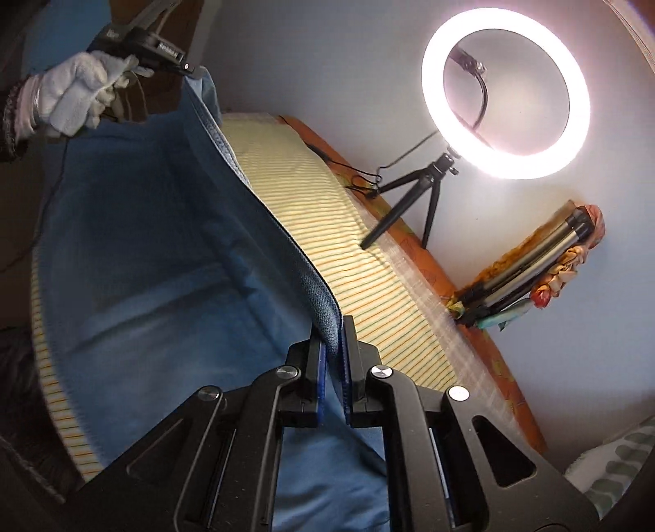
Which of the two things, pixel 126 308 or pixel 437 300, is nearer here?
pixel 126 308

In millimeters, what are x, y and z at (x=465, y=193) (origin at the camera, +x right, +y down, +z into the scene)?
(263, -138, 429)

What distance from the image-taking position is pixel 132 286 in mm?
198

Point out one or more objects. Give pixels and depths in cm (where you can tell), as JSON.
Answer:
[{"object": "jeans", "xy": [164, 254]}, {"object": "sheet", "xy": [340, 233], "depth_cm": 39.8}, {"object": "ring light", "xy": [506, 92]}]

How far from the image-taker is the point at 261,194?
374 mm

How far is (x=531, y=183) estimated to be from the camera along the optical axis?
331 mm

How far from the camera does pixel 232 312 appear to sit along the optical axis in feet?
0.755

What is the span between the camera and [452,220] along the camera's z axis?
458 mm

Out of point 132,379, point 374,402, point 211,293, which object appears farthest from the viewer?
point 211,293

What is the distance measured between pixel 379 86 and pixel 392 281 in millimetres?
358

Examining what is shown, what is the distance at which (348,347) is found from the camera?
95 mm

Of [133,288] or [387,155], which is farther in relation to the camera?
[387,155]

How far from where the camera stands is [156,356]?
0.596ft

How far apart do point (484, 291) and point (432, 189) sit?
0.201 m

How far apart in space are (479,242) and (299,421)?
0.494m

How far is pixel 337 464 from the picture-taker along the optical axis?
183 millimetres

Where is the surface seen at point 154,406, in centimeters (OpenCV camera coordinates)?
(-15.1, 12.2, 15.5)

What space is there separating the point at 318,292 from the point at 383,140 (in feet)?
1.412
